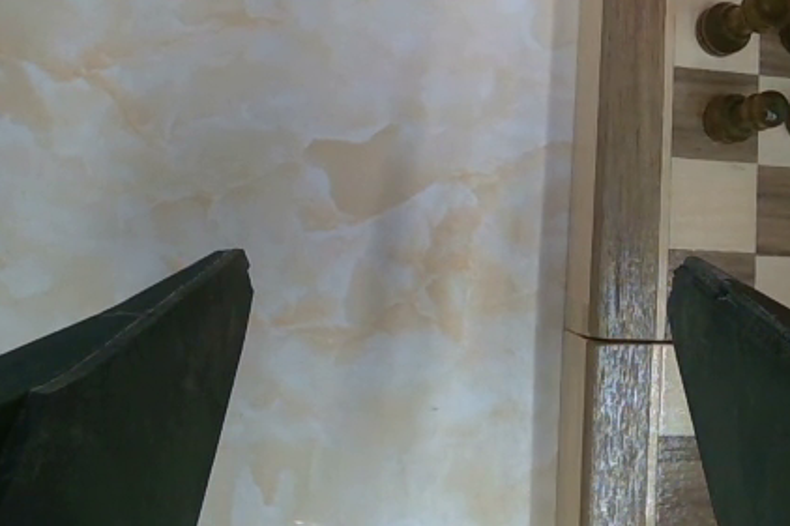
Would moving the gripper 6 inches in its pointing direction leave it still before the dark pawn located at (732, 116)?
no
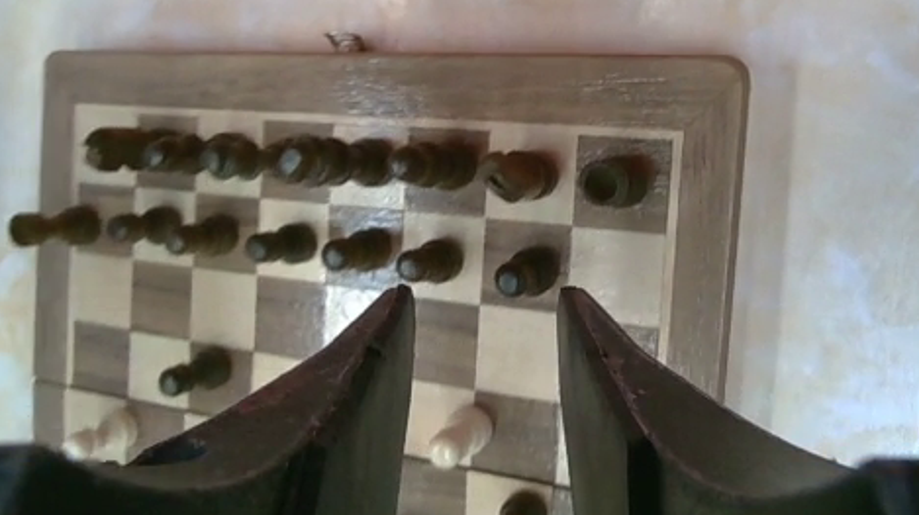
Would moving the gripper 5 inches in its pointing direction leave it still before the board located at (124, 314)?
no
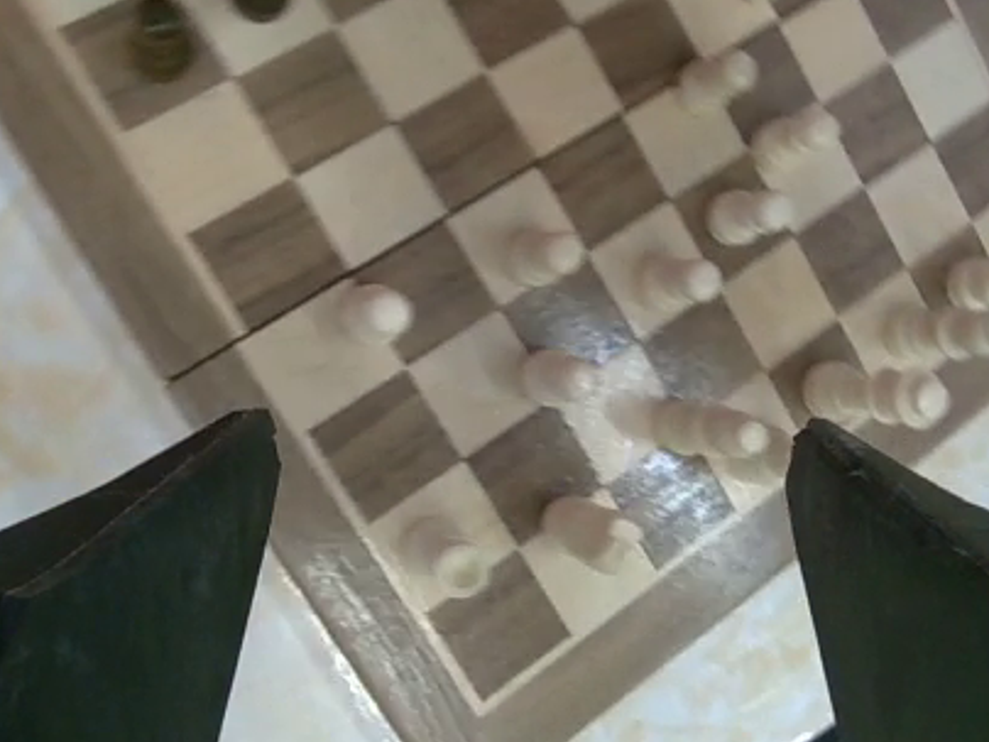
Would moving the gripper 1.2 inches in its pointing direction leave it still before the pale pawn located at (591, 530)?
yes
